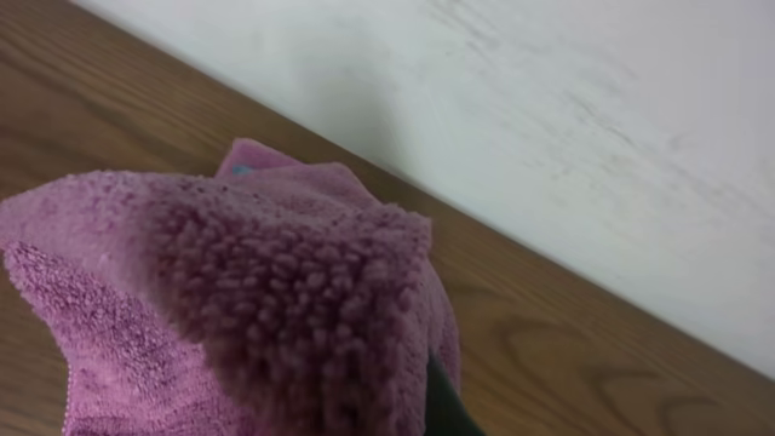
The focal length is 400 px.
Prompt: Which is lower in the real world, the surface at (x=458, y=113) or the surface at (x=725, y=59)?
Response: surface at (x=458, y=113)

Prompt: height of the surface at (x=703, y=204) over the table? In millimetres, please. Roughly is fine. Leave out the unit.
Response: 139

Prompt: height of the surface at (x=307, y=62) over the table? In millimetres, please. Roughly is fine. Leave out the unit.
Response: 49

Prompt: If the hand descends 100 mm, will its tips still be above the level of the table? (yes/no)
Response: Yes

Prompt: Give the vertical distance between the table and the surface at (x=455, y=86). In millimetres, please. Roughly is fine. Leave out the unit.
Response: 106

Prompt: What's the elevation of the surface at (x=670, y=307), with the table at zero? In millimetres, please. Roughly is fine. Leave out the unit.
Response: 17

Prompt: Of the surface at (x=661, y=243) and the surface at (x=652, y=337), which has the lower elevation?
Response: surface at (x=652, y=337)

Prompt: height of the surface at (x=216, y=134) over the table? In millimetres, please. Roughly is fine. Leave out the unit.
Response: 0

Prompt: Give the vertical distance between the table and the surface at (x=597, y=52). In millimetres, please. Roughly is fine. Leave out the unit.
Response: 187

